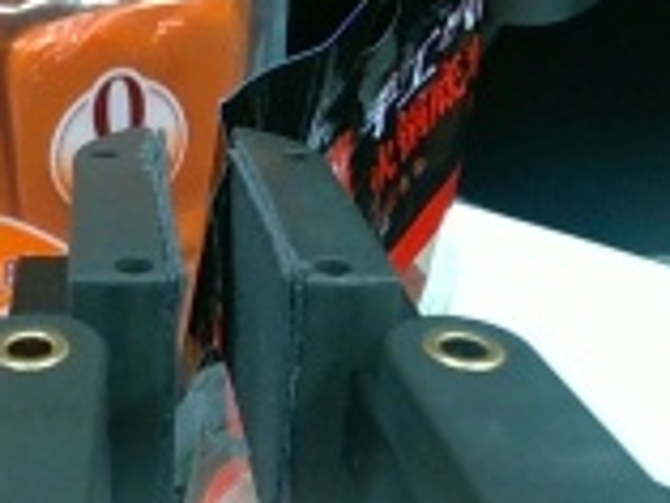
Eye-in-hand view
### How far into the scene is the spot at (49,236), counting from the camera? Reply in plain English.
From the viewpoint of this photo, the spot at (49,236) is 214 mm away.

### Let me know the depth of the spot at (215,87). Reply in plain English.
Judging by eye, the spot at (215,87) is 223 mm from the camera.

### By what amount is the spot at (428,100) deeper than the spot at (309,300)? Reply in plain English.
The offset in depth of the spot at (428,100) relative to the spot at (309,300) is 77 mm.

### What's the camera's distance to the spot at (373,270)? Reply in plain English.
The range from the camera to the spot at (373,270) is 86 mm.

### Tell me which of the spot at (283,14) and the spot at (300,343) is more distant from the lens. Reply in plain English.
Between the spot at (283,14) and the spot at (300,343), the object deeper in the scene is the spot at (283,14).

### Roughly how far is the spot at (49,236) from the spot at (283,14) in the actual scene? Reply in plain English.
Straight-line distance, the spot at (49,236) to the spot at (283,14): 83 mm.

